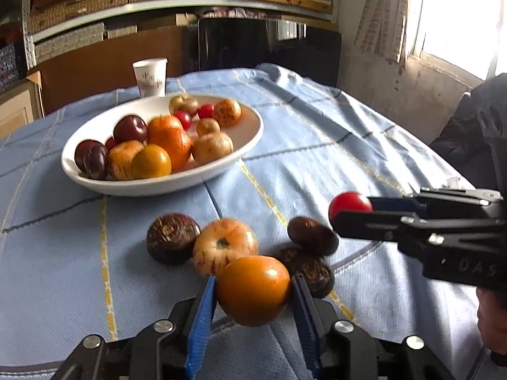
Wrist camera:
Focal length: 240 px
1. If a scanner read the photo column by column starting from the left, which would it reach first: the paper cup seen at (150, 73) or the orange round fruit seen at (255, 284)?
the paper cup
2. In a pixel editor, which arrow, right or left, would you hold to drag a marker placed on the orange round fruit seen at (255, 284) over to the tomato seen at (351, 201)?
right
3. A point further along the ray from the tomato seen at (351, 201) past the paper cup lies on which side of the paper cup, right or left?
left
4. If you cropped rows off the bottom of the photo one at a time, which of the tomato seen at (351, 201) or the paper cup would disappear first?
the tomato
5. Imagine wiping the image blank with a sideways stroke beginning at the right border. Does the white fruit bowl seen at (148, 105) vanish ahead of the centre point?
no
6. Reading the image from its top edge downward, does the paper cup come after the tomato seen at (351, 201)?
no
